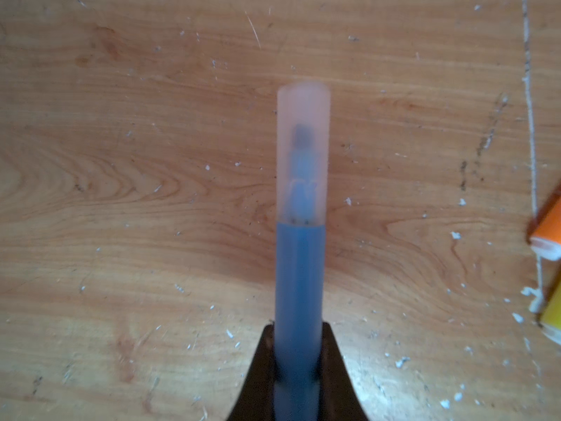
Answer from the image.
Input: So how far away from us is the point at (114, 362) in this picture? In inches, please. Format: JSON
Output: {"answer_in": 6.0}
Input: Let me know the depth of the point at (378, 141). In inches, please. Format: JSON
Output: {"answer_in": 5.4}
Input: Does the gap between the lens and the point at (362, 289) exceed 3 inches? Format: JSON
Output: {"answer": true}
